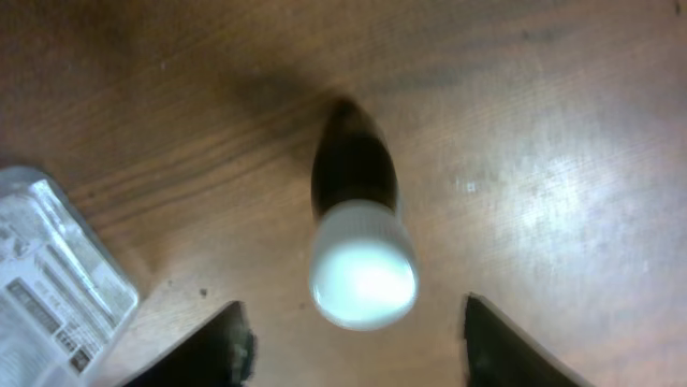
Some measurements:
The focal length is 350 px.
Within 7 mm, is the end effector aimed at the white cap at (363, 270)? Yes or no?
no

